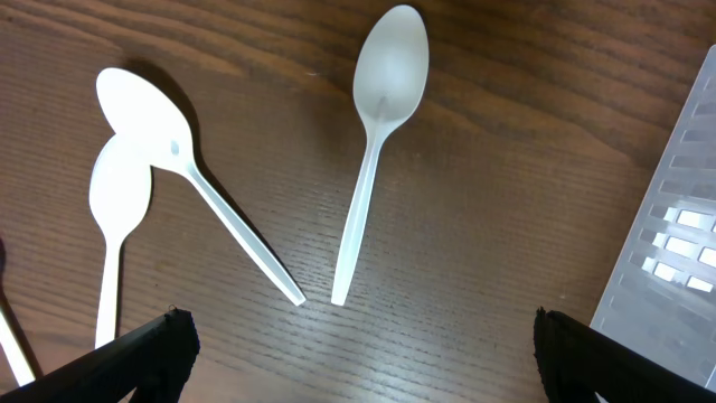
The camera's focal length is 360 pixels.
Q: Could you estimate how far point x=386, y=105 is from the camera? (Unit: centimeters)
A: around 19.5cm
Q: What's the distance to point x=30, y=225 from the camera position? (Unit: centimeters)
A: around 22.7cm
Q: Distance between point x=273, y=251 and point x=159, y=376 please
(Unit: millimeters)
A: around 139mm
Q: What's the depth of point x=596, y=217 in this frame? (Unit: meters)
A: around 0.206m
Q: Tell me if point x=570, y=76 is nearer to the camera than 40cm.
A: yes
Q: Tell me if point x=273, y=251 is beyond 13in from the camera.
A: no
